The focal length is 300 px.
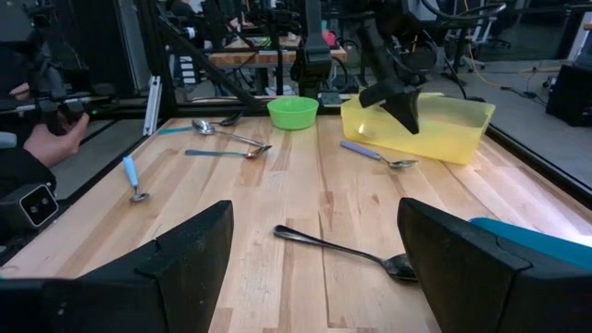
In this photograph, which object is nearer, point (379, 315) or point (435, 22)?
point (379, 315)

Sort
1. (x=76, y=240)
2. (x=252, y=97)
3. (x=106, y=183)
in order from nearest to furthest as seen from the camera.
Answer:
(x=76, y=240)
(x=106, y=183)
(x=252, y=97)

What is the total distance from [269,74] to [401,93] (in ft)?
4.993

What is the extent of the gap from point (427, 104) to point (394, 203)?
395 millimetres

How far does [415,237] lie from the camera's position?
0.341ft

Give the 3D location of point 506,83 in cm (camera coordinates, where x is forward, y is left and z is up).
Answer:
(391.1, -277.6, 107.5)

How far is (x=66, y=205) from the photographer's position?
44.3cm

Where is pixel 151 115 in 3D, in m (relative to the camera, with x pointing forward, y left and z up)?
(0.697, 0.332, 0.117)

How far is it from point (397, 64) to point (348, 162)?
18.1cm

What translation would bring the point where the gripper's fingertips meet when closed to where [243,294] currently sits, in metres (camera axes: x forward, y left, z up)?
(0.191, 0.061, -0.110)

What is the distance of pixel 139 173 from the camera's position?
522 millimetres

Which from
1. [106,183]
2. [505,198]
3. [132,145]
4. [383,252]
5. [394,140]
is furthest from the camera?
[132,145]

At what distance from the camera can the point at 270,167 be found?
529mm

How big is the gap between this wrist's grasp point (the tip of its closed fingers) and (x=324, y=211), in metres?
0.310

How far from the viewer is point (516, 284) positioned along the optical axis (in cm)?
6.2

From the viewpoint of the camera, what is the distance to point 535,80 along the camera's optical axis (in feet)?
12.518

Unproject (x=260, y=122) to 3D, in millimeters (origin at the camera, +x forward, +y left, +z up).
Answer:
(726, 82, 104)

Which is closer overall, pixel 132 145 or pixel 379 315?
pixel 379 315

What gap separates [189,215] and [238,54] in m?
1.543

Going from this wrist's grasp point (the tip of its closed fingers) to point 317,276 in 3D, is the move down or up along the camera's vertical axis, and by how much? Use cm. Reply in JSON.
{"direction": "down", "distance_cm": 9.8}

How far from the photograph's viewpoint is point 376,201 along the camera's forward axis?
43.3cm

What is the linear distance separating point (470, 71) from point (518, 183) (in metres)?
4.779

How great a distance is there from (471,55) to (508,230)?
16.246 feet

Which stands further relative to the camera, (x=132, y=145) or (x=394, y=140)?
(x=132, y=145)

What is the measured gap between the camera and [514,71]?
414.6 cm

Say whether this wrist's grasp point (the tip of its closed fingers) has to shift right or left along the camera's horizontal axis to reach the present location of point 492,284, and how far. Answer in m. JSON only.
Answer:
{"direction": "right", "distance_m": 0.035}

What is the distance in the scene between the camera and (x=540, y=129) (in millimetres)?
2758
